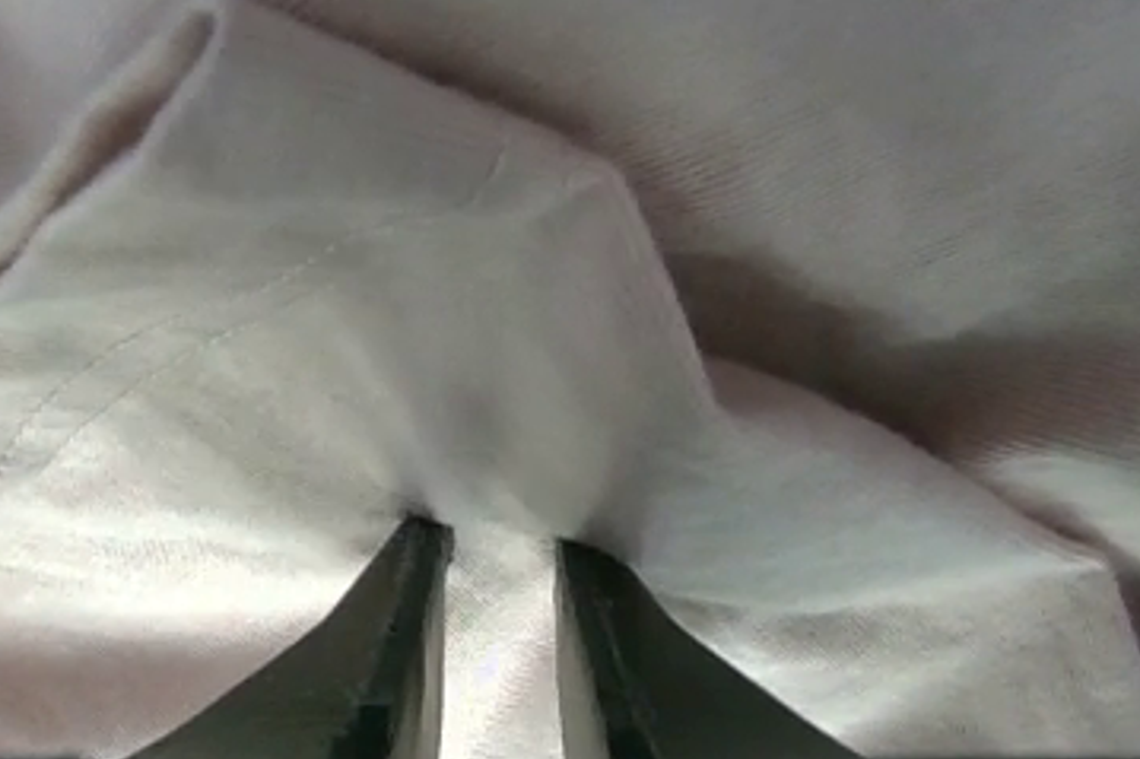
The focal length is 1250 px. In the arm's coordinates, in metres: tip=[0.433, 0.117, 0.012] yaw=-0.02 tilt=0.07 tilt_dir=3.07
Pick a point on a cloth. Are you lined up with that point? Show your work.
Cloth: at (839, 122)
Spot straight below the gripper: (496, 553)
Error right in the image ≈ 0.027 m
Error up in the image ≈ 0.070 m
Image right, in the arm's axes = (cos(yaw), sin(yaw)) = (cos(-0.02), sin(-0.02)) = (1.000, -0.020)
Image up, in the arm's axes = (-sin(yaw), cos(yaw)) = (0.020, 1.000)
Move = error right * image right + error up * image up = 0.027 * (1.000, -0.020) + 0.070 * (0.020, 1.000) = (0.028, 0.069) m
Goal = tip + move = (0.433, 0.117) + (0.028, 0.069) = (0.461, 0.186) m
Length of the move = sqrt(0.028^2 + 0.069^2) = 0.074 m
Lined up (within 0.02 m)? 0.074 >= 0.02, so no
